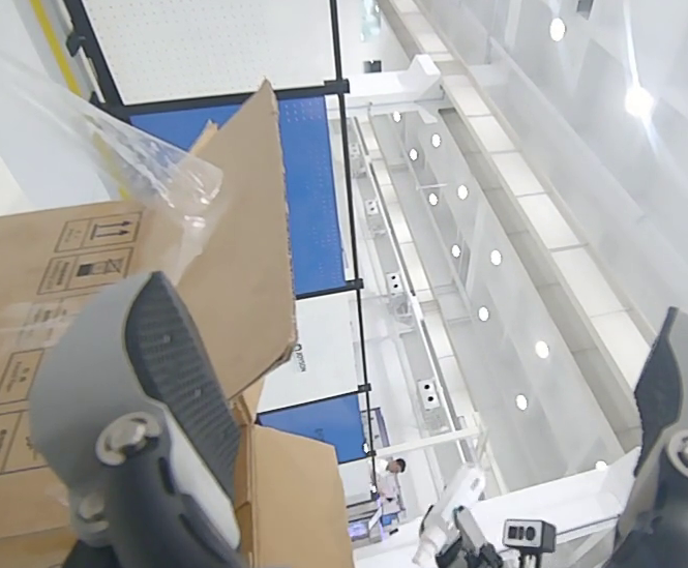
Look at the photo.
For this image, determine the depth of point (x=294, y=424). In meters, please. -> 4.56 m.
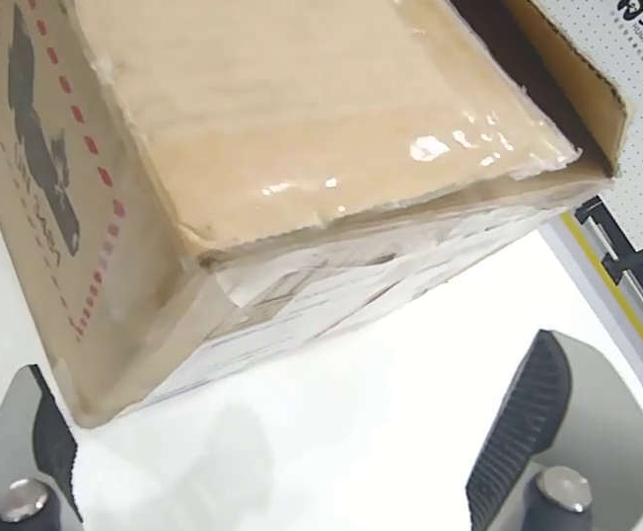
For this image, determine the depth of point (x=585, y=261). In meters, please. -> 2.14 m.
